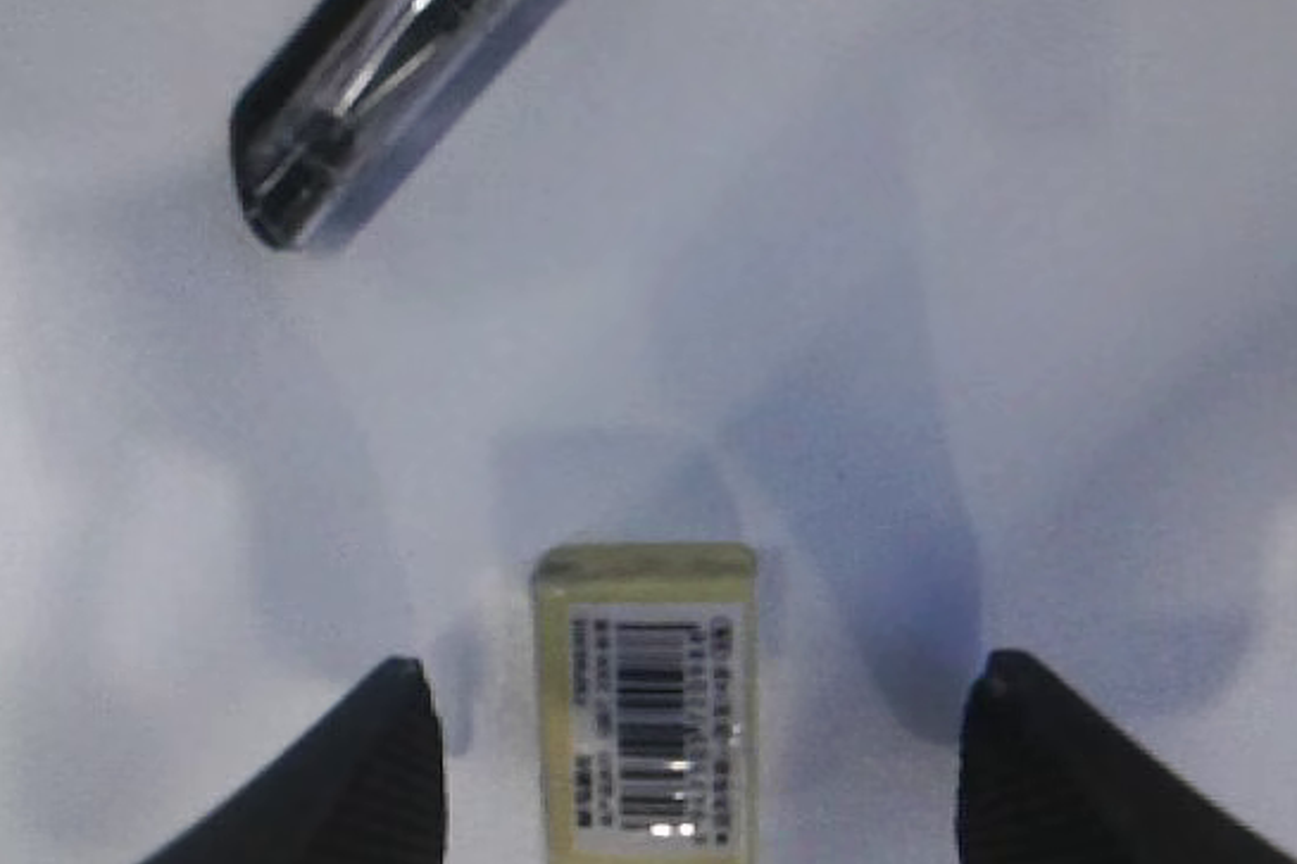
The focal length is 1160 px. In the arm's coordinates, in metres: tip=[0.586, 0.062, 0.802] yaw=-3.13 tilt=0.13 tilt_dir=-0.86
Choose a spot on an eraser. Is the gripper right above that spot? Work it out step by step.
Eraser: pixel (648, 710)
Going straight down, the gripper lands at: (697, 686)
Offset right in the picture ~ -0.005 m
Offset up in the picture ~ 0.001 m
Picture right, in the arm's axes = (cos(yaw), sin(yaw)) = (cos(-3.13), sin(-3.13)) = (-1.000, -0.012)
Picture up, in the arm's axes = (-sin(yaw), cos(yaw)) = (0.012, -1.000)
Move = offset right * picture right + offset up * picture up = -0.005 * (-1.000, -0.012) + 0.001 * (0.012, -1.000) = (0.005, -0.001) m
Target = tip + move = (0.586, 0.062) + (0.005, -0.001) = (0.591, 0.061) m
Distance to move = sqrt(0.005**2 + (-0.001)**2) = 0.005 m
Lined up (within 0.02 m)? 0.005 < 0.02, so yes
